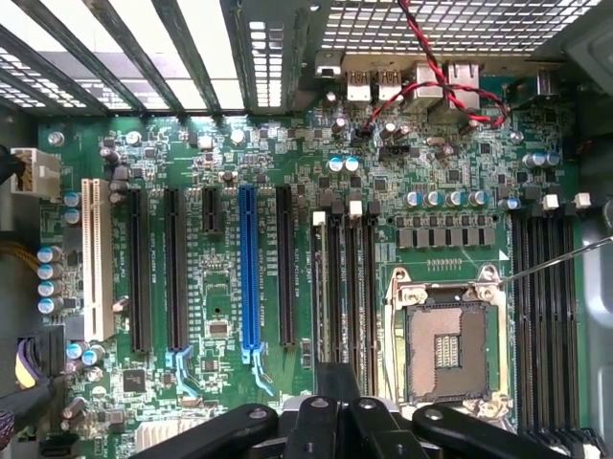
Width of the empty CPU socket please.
Approx. 1.9in.
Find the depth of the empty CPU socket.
Approx. 9.0in.
